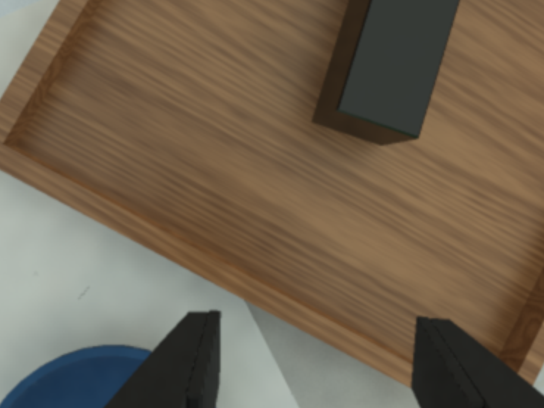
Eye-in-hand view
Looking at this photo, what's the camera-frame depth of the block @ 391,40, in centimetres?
Roughly 18.4 cm from the viewpoint.
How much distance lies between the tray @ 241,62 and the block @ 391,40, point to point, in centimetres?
Straight line: 5.9 cm.
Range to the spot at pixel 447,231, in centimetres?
Depth: 22.9 cm.
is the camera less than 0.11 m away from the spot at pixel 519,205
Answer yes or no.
No.
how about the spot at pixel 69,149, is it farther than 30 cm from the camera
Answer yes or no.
No.
